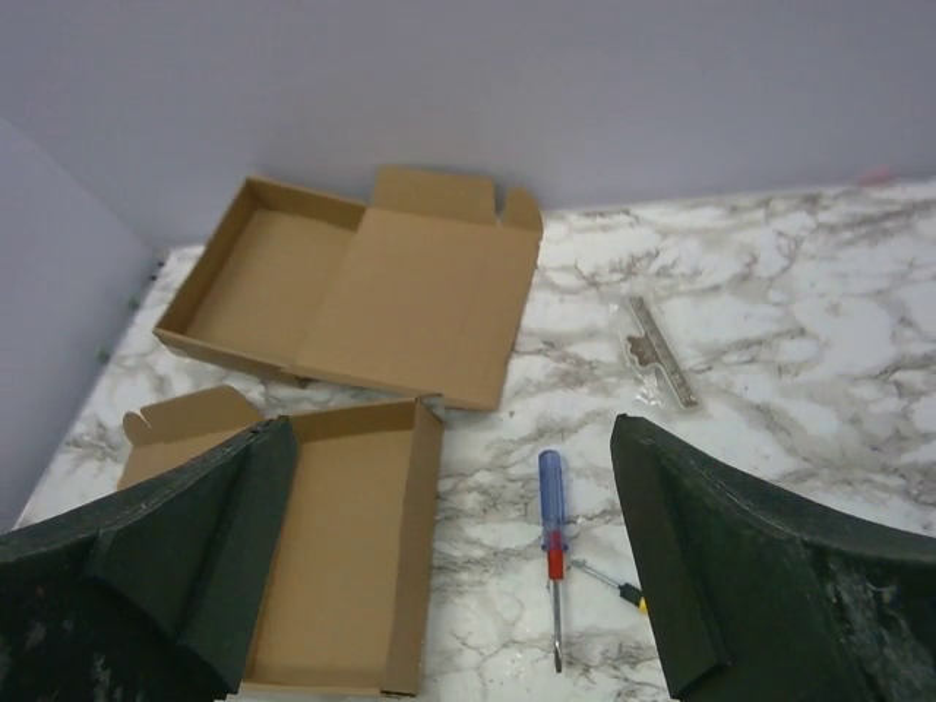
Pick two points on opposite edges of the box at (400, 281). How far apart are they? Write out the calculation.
Actual size ~ 42.9 cm
Edge pixels: (203, 253), (524, 300)
Apparent size = sqrt((524 - 203)**2 + (300 - 253)**2) = 324 px
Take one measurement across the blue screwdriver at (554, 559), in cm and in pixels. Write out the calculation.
Actual size ~ 18.9 cm
Edge pixels: (550, 450), (559, 671)
Apparent size = sqrt((559 - 550)**2 + (671 - 450)**2) = 221 px
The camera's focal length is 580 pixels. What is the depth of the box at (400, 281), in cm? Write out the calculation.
Depth = focal length * actual size / apparent size = 580 * 42.9 / 324 = 76.8 cm
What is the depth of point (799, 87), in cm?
55.8
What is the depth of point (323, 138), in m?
0.727
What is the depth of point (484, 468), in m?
0.588
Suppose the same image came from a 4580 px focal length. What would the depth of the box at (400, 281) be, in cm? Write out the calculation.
Depth = focal length * actual size / apparent size = 4580 * 42.9 / 324 = 606.4 cm
